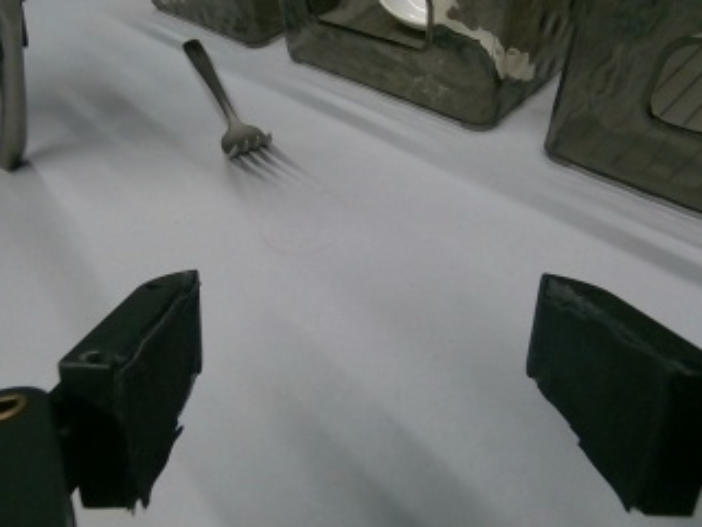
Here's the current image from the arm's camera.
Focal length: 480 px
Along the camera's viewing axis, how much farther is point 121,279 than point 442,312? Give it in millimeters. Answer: 25
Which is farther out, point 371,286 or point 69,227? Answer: point 69,227
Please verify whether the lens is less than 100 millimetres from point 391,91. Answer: Nope
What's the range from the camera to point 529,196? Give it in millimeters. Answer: 201
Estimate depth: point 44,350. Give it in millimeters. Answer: 174
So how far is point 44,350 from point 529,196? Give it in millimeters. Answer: 202
